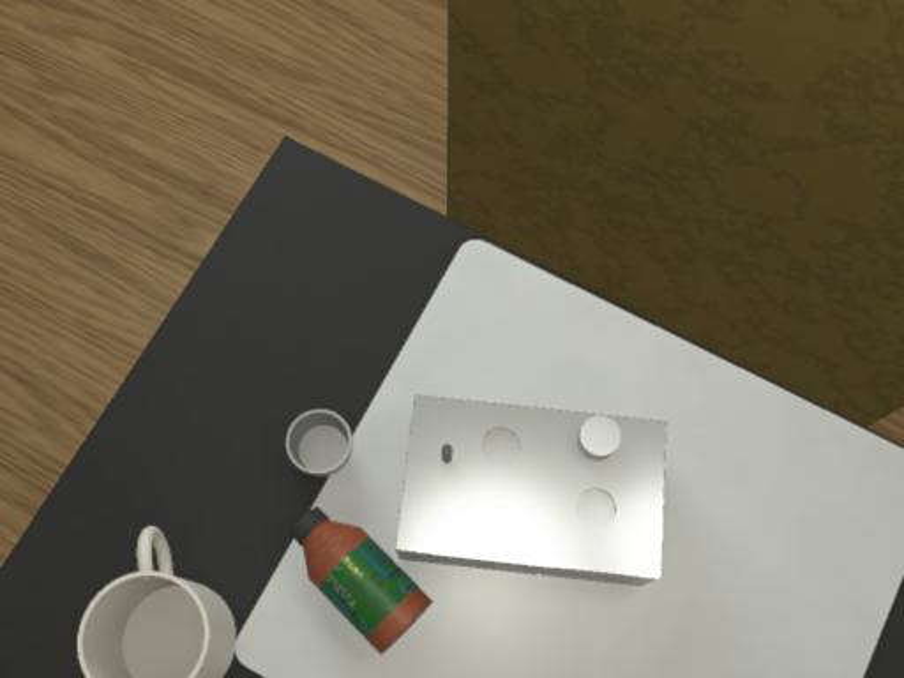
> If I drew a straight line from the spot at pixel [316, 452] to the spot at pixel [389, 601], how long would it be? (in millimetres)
142mm
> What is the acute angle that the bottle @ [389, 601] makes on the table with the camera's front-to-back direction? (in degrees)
46 deg
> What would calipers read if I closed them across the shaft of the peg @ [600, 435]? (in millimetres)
29mm
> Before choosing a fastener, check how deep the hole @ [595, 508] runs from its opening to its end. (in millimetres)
6mm
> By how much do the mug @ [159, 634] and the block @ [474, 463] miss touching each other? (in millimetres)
135mm
